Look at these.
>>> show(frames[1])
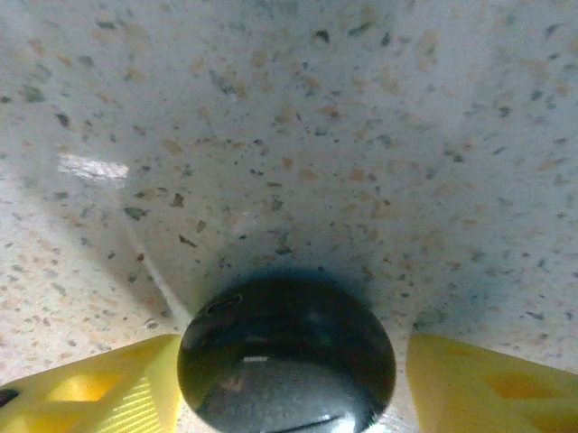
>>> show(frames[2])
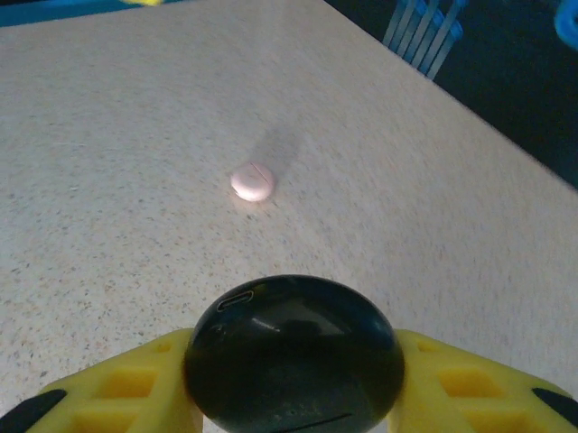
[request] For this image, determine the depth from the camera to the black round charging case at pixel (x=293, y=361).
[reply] 7 cm.
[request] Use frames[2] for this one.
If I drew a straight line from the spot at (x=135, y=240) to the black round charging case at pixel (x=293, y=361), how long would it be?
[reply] 32 cm.
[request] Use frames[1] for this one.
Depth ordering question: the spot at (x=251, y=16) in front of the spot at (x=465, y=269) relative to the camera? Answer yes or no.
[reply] Yes.
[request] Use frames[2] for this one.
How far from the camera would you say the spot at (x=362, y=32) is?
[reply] 66 cm.
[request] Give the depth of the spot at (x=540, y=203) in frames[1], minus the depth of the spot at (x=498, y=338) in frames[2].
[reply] -28 cm.
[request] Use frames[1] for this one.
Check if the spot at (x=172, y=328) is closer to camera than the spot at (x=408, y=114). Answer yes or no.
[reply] No.
